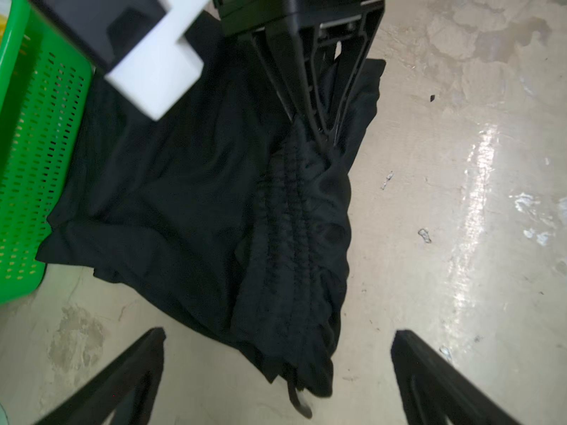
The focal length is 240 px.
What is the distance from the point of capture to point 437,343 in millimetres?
176

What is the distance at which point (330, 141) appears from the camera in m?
0.155

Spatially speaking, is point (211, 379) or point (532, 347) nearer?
point (532, 347)

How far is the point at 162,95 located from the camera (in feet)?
0.277

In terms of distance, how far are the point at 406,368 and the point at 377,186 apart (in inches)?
5.46

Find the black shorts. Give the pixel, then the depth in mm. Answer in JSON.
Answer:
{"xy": [174, 191], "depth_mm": 246}

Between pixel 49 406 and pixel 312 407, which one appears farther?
pixel 49 406

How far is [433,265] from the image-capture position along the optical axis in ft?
0.594

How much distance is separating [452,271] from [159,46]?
0.705ft

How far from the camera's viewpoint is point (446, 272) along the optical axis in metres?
0.178

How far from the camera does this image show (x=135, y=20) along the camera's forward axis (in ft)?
0.228

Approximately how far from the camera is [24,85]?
0.229 m

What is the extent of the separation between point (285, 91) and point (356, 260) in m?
0.133

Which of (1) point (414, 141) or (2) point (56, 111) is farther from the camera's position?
(2) point (56, 111)

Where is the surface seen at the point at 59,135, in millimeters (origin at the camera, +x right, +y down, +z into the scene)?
(-254, -83, 272)

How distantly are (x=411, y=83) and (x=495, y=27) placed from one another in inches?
2.77

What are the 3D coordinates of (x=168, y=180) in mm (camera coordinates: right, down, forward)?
(-119, -32, 249)

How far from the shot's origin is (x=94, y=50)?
70mm
